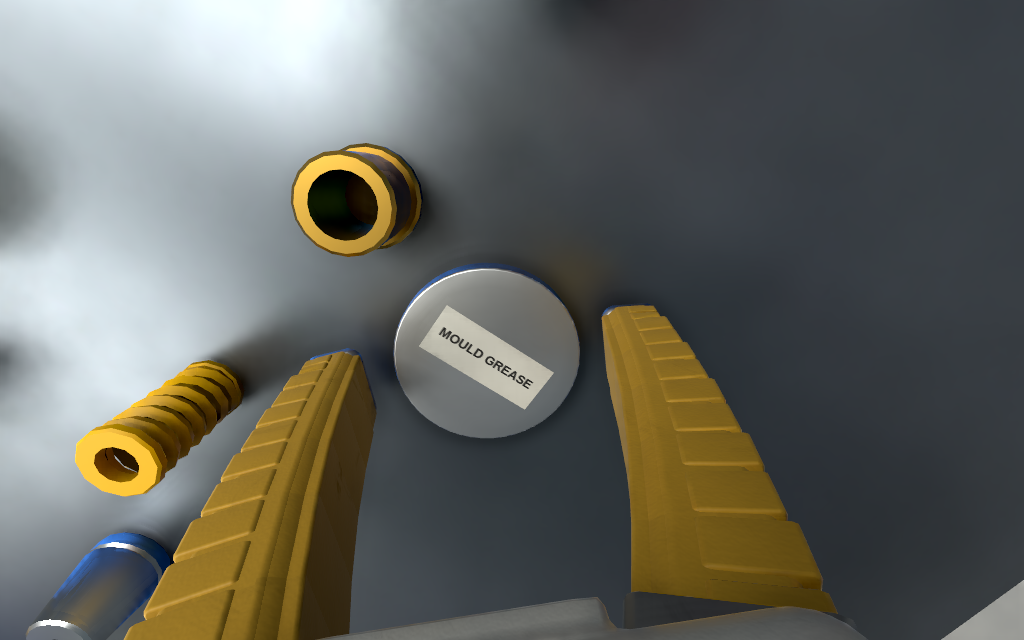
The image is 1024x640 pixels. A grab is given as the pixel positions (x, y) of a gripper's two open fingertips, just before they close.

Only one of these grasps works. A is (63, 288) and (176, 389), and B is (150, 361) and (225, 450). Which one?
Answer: B

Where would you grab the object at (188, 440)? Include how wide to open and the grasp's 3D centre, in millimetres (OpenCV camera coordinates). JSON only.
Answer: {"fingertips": [[129, 365], [233, 452]], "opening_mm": 46, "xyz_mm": [-120, 33, 163]}

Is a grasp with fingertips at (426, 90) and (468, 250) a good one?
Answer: No

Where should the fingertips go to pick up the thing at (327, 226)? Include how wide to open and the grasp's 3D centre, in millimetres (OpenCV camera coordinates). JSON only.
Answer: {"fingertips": [[344, 114], [399, 269]], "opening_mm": 53, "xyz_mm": [-47, -42, 152]}

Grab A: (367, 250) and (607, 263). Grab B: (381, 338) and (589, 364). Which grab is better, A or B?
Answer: B

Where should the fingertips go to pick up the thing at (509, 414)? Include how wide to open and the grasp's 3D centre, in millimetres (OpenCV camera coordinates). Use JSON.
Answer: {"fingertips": [[375, 349], [598, 350]], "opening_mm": 90, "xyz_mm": [-9, 12, 180]}

